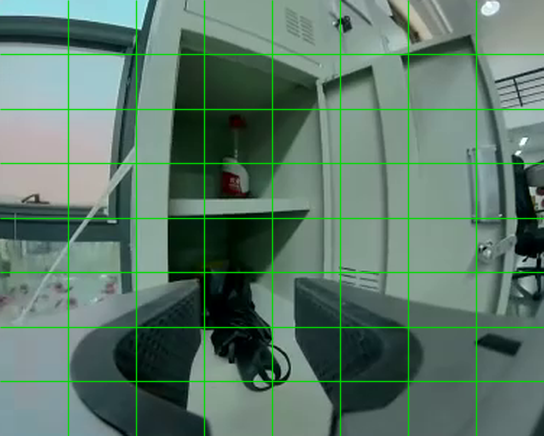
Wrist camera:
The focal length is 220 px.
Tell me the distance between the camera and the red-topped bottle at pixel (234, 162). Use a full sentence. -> From the lens, the red-topped bottle at pixel (234, 162) is about 54.8 centimeters away.
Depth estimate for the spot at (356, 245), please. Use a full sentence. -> From the lens, the spot at (356, 245) is about 33.6 centimeters away.
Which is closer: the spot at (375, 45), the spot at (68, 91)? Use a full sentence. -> Measured from the camera, the closer of the spot at (375, 45) and the spot at (68, 91) is the spot at (375, 45).
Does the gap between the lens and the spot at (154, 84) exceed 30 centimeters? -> no
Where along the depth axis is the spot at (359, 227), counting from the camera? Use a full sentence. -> In camera coordinates, the spot at (359, 227) has a depth of 33.0 centimeters.
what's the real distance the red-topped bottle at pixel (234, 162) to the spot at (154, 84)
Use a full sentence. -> The real-world distance between the red-topped bottle at pixel (234, 162) and the spot at (154, 84) is approximately 35.6 centimeters.
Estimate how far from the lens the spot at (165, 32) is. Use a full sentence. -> The estimated depth of the spot at (165, 32) from the camera is 18.7 centimeters.
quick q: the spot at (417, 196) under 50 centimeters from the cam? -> yes
